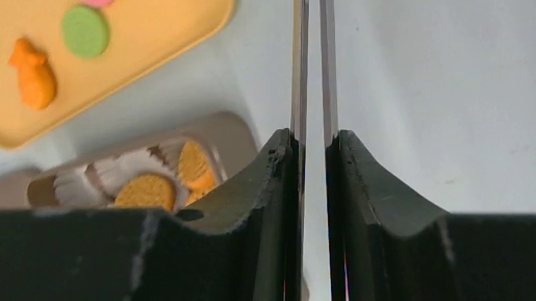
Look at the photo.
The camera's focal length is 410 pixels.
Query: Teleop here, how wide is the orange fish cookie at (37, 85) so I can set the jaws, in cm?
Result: 2.7 cm
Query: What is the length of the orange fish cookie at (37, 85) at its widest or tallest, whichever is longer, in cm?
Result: 6.4 cm
